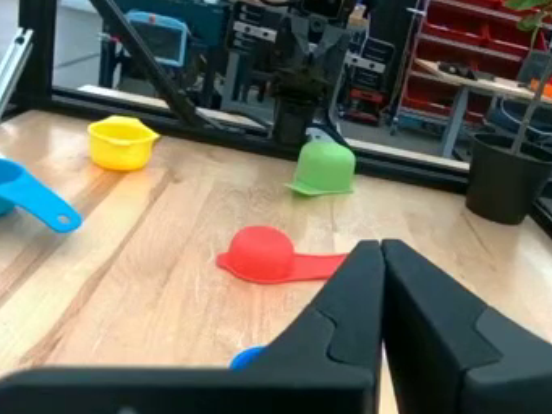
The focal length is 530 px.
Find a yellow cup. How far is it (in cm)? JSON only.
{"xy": [123, 138], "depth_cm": 61.2}
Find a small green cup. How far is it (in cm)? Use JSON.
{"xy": [326, 168], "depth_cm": 64.9}
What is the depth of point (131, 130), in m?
0.614
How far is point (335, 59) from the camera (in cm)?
57.8
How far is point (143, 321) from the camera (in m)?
0.365
